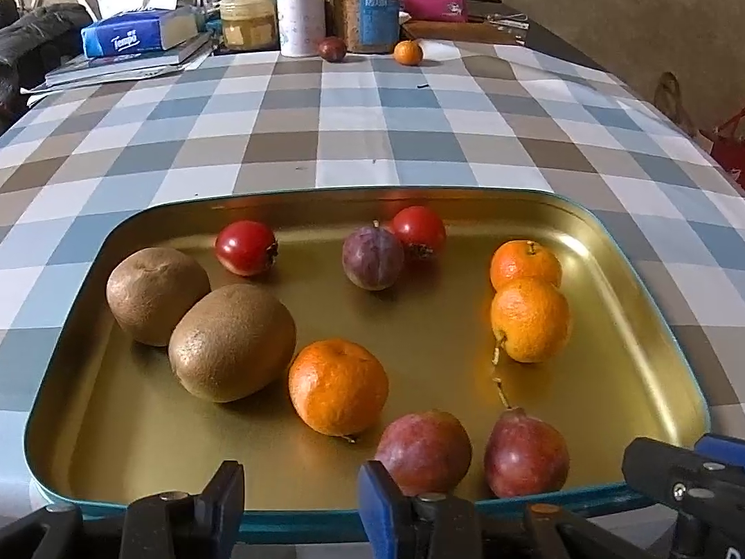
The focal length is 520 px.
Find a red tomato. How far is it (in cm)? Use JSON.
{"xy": [246, 246], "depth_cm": 29.2}
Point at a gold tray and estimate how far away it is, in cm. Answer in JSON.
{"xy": [115, 431], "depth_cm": 23.7}
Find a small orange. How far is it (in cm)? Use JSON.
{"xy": [530, 315], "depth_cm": 22.8}
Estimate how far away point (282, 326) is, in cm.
23.4
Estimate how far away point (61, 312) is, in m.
0.302
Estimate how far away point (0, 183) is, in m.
0.454
